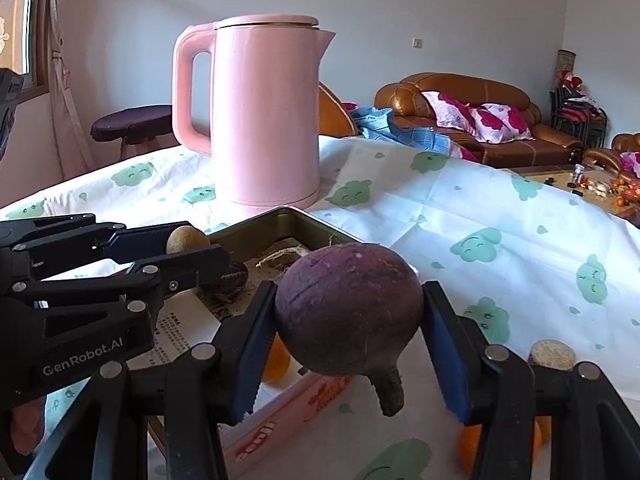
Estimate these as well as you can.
With the gripper opened to 3 in, will the round dark fruit @ <349, 308> fit between the fingers?
A) No
B) Yes
Answer:
B
